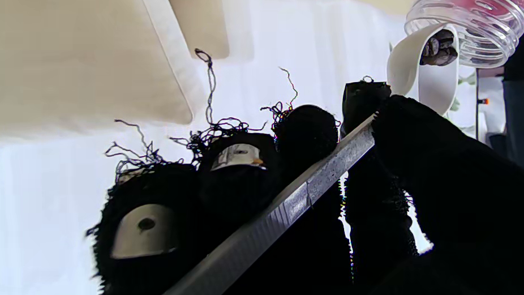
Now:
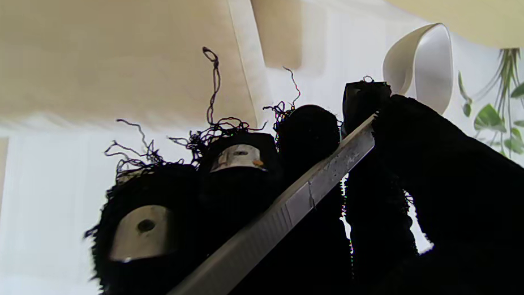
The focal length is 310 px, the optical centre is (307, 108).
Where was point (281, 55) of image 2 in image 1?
[206, 45]
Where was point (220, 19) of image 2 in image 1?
[137, 16]
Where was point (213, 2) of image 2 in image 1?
[125, 0]
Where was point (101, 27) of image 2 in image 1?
[5, 37]
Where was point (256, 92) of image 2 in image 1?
[185, 84]
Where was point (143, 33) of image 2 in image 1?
[54, 39]
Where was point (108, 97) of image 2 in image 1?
[25, 107]
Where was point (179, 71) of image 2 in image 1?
[99, 72]
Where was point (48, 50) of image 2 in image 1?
out of view
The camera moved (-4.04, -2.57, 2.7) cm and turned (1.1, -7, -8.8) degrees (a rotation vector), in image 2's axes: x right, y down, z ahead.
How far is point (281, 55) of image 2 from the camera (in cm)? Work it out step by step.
In image 1: (206, 45)
Lens distortion: small
Corrected for the turn = (206, 45) rotated by (-1.1, 7, 8.8) degrees = (257, 42)
Shift in x = 257 - 281 = -24 px
Pixels from centre = 257 - 307 = -50 px
Depth = (focal length * move right - pixels from centre * move ahead) / shift = (310 * (-4.04) - (-50) * 2.7) / (-24) = (-1252.4 - (-135)) / (-24) = -1117.4 / (-24) = 46.6 cm
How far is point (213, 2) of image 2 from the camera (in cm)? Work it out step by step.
In image 1: (125, 0)
Lens distortion: small
Corrected for the turn = (125, 0) rotated by (-1.1, 7, 8.8) degrees = (190, -9)
Shift in x = 190 - 213 = -23 px
Pixels from centre = 190 - 307 = -117 px
Depth = (focal length * move right - pixels from centre * move ahead) / shift = (310 * (-4.04) - (-117) * 2.7) / (-23) = (-1252.4 - (-315.9)) / (-23) = -936.5 / (-23) = 40.7 cm
